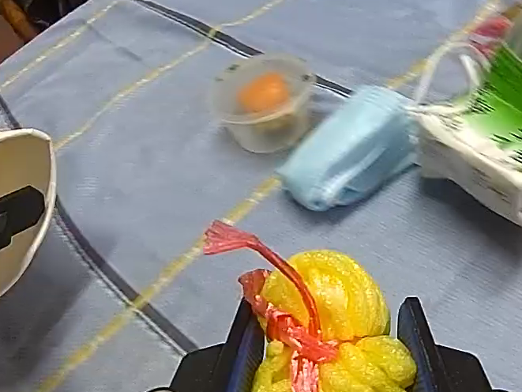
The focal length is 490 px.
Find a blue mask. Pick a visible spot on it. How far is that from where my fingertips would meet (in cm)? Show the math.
Where the fingertips would meet: pixel (336, 324), depth ≈ 12.9 cm
Blue mask: pixel (366, 141), depth ≈ 20.2 cm
Ahead = object depth - fingertip depth = 20.2 - 12.9 = 7.3 cm
Right of the fingertips ≈ 1.3 cm
Down from the fingertips ≈ -5.6 cm
Total distance = √(ahead² + right² + down²) = √(7.3² + 1.3² + (-5.6)²) = 9.3 cm
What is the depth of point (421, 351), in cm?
9.3
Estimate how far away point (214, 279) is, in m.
0.204
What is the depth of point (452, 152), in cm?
17.5
